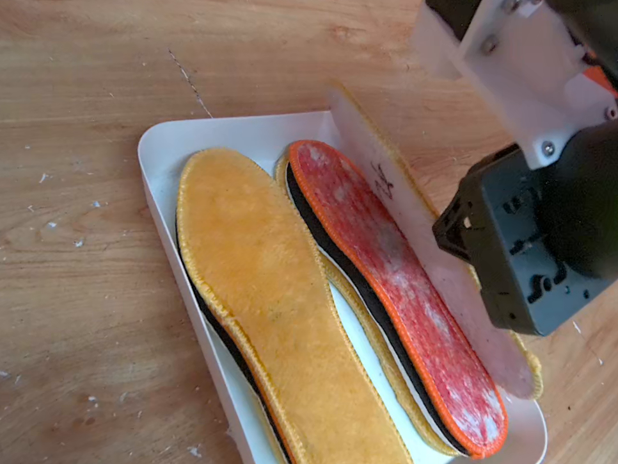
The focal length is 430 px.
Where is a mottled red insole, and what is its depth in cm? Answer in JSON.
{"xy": [395, 288], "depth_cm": 29.3}
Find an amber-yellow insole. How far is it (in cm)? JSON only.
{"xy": [288, 335], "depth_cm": 23.4}
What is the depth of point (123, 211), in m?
0.269
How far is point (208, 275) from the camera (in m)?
0.234
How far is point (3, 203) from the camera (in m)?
0.240
